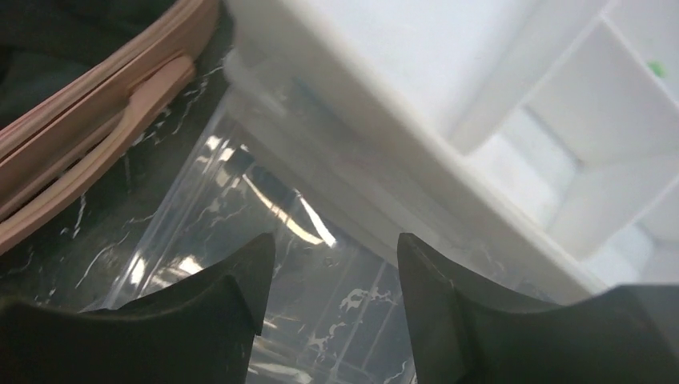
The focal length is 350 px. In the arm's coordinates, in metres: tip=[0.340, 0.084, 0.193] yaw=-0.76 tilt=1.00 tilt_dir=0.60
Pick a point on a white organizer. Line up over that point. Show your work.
White organizer: at (430, 67)
Spot straight below the gripper: (276, 234)
Gap right in the image ≈ 0.027 m
Gap up in the image ≈ 0.064 m
Image right, in the arm's axes = (cos(yaw), sin(yaw)) = (cos(-0.76), sin(-0.76)) = (0.725, -0.689)
Image up, in the arm's axes = (-sin(yaw), cos(yaw)) = (0.689, 0.725)
Move = gap right × image right + gap up × image up = 0.027 × (0.725, -0.689) + 0.064 × (0.689, 0.725) = (0.064, 0.028) m
Goal = tip + move = (0.340, 0.084) + (0.064, 0.028) = (0.404, 0.112) m
Distance to move = √(0.064² + 0.028²) = 0.070 m
Lined up before the move (within 0.02 m)? 0.070 ≥ 0.02, so no
